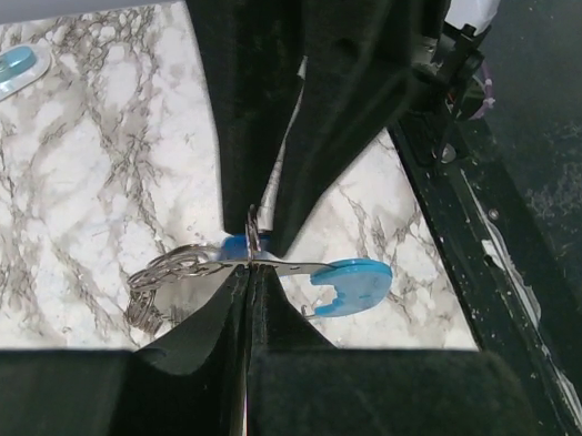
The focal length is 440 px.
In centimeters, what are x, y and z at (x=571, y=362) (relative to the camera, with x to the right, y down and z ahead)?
(29.7, 15.3, 46.7)

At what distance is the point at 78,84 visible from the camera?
1.863 ft

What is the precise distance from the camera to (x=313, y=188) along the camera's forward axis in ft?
0.473

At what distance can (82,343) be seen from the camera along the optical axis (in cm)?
43.4

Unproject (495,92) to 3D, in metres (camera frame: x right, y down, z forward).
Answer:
(0.286, -0.175, 0.616)

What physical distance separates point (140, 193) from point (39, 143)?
0.150 m

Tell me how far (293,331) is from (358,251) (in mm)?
420

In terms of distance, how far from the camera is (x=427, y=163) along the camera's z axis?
55.6 cm

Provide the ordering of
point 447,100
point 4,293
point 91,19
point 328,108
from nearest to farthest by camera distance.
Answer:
point 328,108 → point 4,293 → point 447,100 → point 91,19

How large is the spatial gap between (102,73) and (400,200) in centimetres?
42.8

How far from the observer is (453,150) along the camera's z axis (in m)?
0.566

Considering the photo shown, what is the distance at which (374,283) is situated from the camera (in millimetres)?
192

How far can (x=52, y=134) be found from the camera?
0.534m

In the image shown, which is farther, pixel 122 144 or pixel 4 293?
pixel 122 144

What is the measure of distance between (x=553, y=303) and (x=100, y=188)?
1.760 feet

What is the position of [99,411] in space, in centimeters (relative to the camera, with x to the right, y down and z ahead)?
(-1.4, 1.4, 3.0)

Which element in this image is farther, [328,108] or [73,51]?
[73,51]

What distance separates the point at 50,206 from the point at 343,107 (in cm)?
47.6

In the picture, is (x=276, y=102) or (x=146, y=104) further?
(x=146, y=104)

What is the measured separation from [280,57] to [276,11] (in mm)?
14

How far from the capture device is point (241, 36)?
4.59 inches

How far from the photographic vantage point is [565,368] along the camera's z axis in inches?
18.24

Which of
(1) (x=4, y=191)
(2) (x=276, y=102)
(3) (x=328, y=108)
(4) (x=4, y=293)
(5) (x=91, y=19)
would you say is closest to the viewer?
(3) (x=328, y=108)
